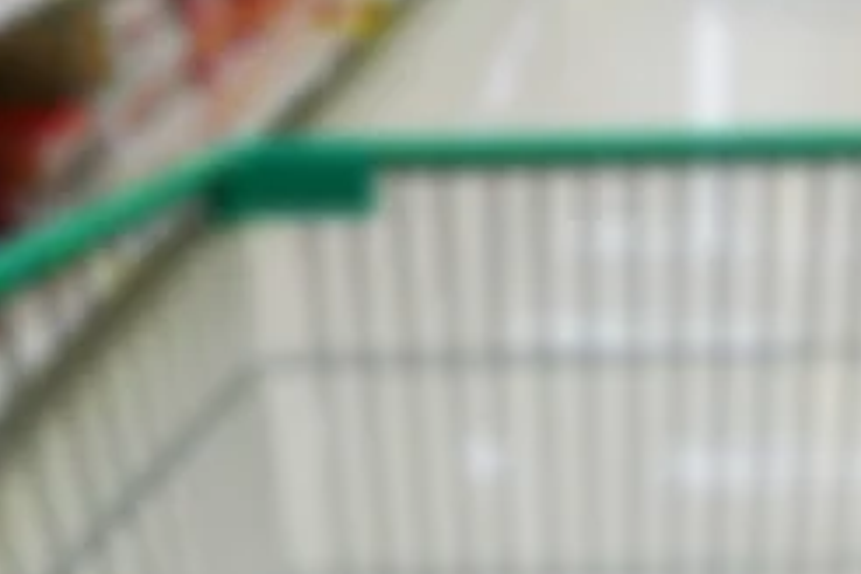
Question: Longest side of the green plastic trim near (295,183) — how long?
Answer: 3 in

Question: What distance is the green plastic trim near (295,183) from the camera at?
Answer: 44 in

